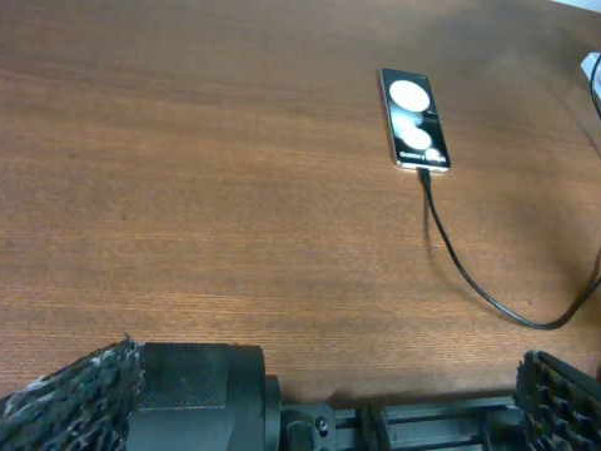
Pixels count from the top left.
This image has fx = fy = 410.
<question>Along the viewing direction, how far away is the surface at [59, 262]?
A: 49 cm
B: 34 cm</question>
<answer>B: 34 cm</answer>
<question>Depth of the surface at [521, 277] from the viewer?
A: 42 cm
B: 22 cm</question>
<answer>A: 42 cm</answer>
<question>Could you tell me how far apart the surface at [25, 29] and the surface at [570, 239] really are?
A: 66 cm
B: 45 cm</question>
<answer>A: 66 cm</answer>
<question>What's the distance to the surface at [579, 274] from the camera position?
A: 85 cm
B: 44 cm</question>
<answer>B: 44 cm</answer>
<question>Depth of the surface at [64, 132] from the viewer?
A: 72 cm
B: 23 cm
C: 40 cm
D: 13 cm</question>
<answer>C: 40 cm</answer>
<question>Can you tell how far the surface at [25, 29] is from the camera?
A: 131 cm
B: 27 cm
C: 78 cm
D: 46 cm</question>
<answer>D: 46 cm</answer>
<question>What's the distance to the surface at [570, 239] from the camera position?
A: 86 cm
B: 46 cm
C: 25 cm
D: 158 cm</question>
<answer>B: 46 cm</answer>
